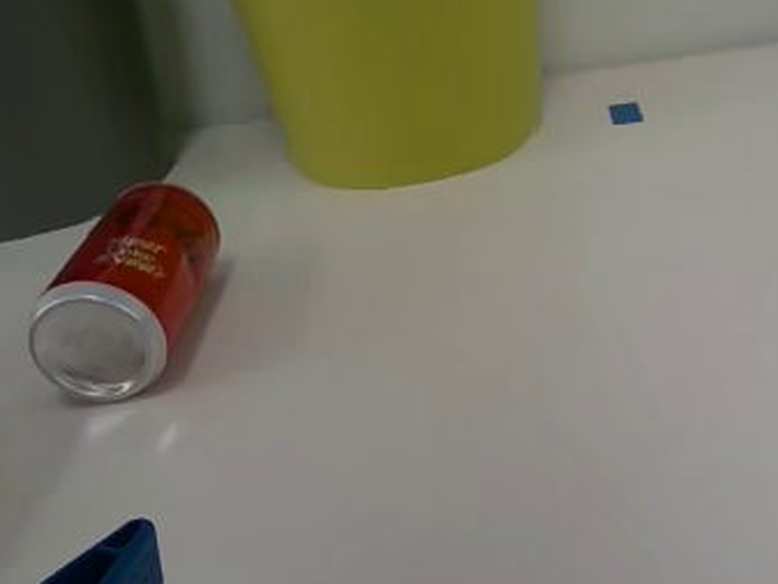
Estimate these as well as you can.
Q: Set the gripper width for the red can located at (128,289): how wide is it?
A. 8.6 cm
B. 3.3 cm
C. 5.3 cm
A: C.
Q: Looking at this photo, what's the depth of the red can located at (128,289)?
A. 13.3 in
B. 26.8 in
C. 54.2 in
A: A.
